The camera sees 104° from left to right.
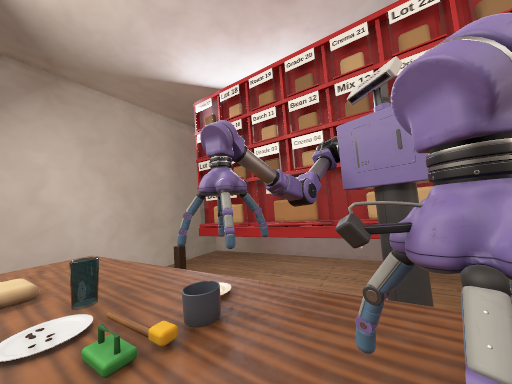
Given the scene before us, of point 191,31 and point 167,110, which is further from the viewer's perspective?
point 167,110

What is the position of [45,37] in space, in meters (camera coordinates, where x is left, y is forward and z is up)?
(2.487, 2.360, 1.825)

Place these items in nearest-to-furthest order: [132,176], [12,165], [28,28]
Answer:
[28,28] < [12,165] < [132,176]

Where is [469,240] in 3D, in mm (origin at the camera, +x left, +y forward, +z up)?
(-154, 144, -35)

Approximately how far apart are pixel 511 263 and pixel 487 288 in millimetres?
21

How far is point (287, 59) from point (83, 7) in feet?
7.377

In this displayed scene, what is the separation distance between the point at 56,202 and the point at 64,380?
3.516 metres

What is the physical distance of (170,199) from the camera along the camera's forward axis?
4.372m

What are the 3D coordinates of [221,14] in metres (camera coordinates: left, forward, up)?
(0.388, 2.244, 1.995)

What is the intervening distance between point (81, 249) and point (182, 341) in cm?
360.3

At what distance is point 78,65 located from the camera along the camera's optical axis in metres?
2.823

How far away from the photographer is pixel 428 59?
163 mm

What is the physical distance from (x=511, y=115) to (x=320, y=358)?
428 millimetres

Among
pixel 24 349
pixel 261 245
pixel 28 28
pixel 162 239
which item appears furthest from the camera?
pixel 261 245

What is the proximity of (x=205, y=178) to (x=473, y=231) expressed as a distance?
45.9 centimetres

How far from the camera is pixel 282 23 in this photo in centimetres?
241.3

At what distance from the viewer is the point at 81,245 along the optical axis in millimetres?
3018

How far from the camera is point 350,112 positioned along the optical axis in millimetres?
2227

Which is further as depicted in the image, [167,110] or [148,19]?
[167,110]

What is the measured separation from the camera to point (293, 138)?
2.462 m

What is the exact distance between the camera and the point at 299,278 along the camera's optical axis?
2.880 m

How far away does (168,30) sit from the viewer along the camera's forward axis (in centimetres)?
239.0

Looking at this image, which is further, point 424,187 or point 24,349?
point 424,187
